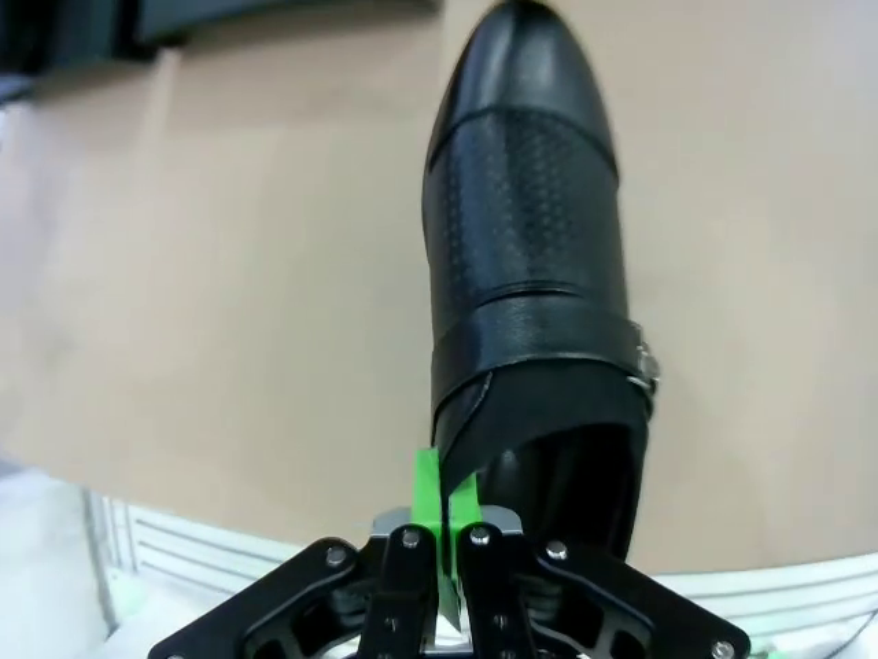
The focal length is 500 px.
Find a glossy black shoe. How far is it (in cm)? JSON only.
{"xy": [543, 385], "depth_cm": 12.5}
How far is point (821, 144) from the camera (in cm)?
25.3
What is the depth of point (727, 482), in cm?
27.6
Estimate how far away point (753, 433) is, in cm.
27.2
